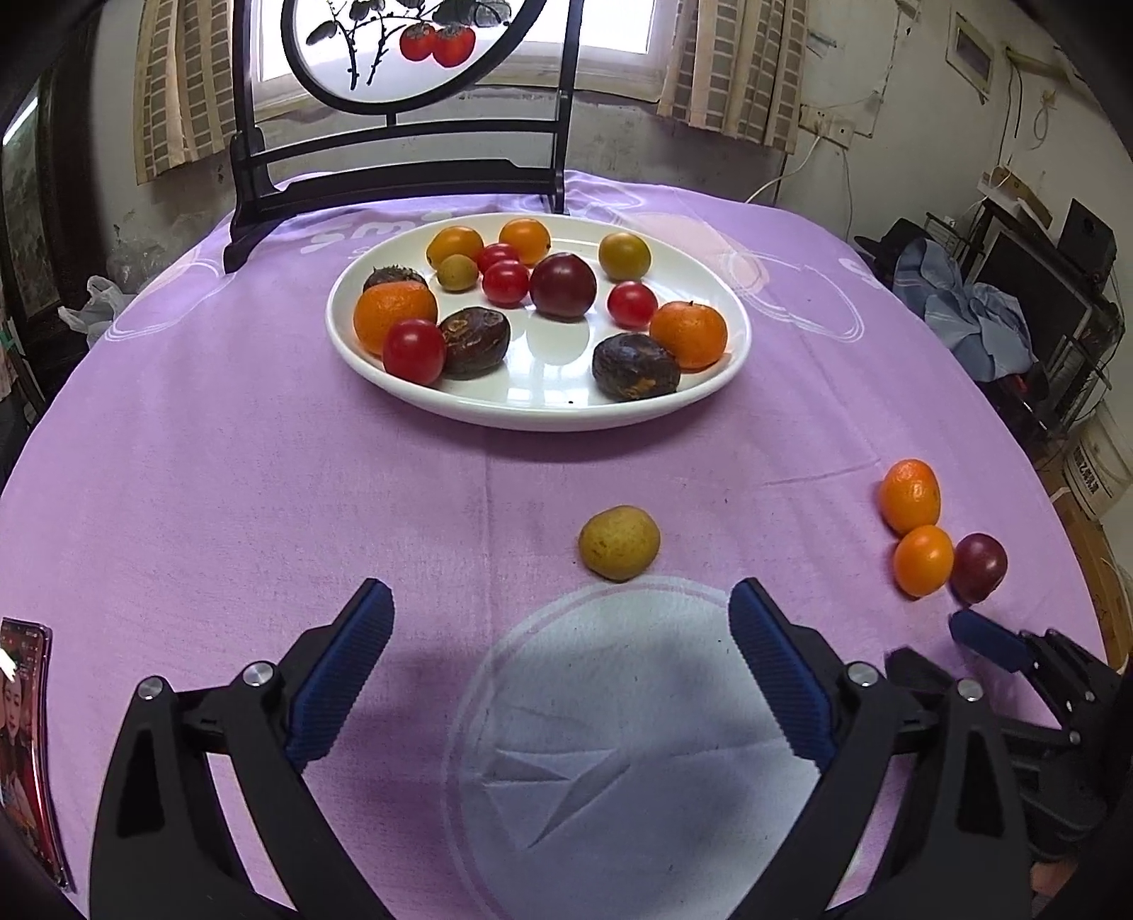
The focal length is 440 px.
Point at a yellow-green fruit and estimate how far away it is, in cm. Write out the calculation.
Position in the image: (618, 543)
Edge pixels: (591, 571), (648, 514)
Apparent size = √((648 − 591)² + (571 − 514)²) = 81 px
Physical size ≈ 2.9 cm
Depth = focal length × physical size ÷ apparent size = 440 × 2.9 ÷ 81 = 15.8 cm
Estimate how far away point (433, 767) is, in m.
0.112
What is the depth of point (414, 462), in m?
0.189
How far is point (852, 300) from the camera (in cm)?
35.2
